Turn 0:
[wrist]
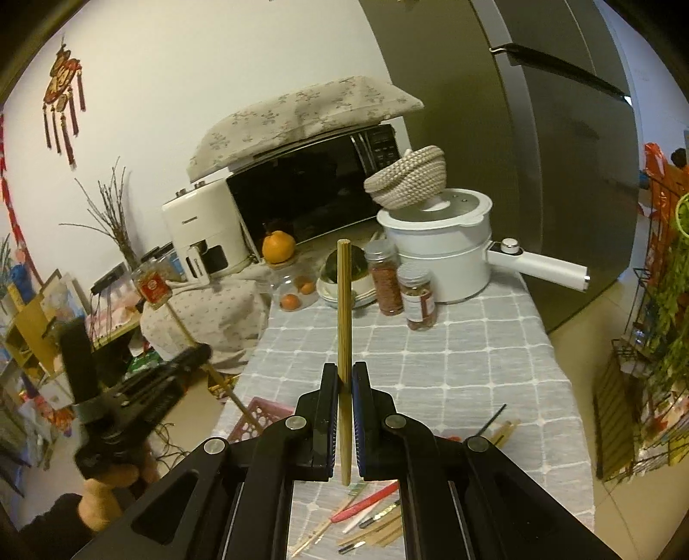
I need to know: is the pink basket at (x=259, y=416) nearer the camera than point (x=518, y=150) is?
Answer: yes
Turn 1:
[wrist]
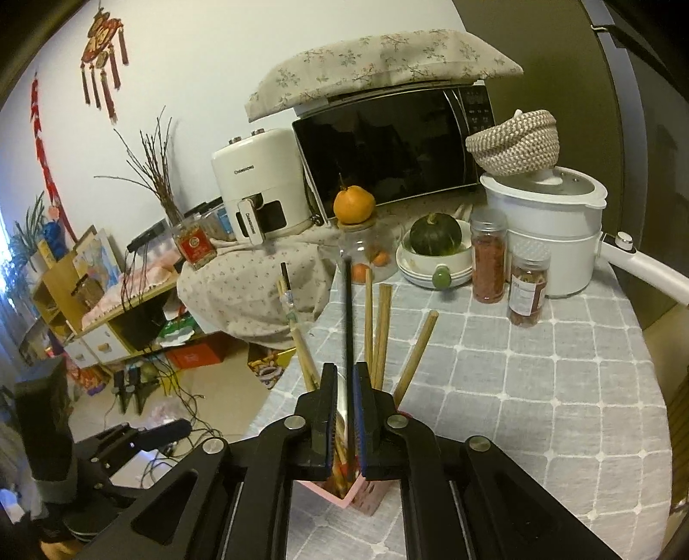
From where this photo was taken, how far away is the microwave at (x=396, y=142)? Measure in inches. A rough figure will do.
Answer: 19 inches
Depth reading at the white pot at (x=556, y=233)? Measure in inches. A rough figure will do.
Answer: 11 inches
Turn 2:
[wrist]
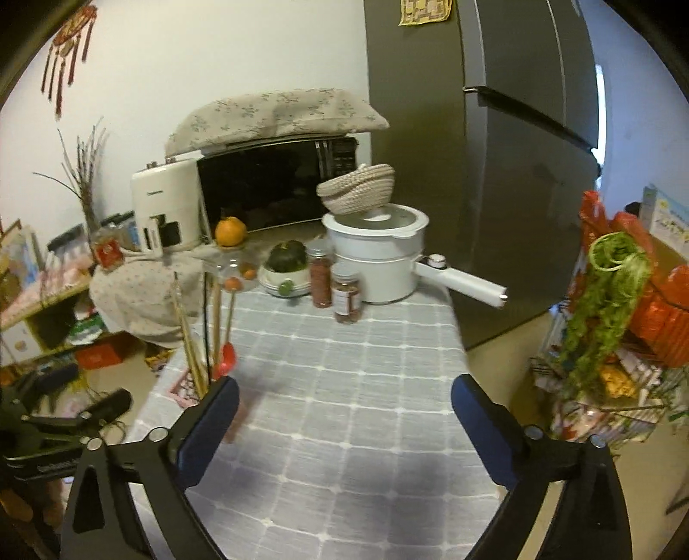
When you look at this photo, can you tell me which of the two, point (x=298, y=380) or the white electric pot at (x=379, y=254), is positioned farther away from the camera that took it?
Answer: the white electric pot at (x=379, y=254)
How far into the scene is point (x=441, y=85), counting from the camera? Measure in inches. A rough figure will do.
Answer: 19 inches
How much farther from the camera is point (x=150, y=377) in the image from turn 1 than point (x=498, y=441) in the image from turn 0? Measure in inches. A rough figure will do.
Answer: 28 inches
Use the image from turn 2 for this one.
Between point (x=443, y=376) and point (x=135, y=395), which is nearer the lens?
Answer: point (x=443, y=376)
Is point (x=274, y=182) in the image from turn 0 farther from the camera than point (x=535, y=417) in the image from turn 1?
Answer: yes
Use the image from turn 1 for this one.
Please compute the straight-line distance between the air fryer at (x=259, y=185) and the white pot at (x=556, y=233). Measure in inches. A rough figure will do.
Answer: 24 inches
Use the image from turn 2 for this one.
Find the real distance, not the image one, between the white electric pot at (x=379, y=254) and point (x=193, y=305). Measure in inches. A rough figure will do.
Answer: 24 inches
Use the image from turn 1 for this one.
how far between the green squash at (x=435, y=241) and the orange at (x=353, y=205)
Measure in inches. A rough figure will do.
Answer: 6 inches
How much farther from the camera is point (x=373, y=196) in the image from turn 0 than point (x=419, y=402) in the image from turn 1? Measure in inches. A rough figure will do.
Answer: 8 inches
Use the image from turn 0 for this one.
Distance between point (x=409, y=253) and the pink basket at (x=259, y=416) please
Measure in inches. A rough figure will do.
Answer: 14 inches
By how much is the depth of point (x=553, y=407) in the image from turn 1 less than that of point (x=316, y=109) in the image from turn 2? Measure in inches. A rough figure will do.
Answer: 13 inches
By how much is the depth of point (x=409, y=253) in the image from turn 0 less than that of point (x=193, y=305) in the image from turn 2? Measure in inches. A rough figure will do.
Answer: 11 inches
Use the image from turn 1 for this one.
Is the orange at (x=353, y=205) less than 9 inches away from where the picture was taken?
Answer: no
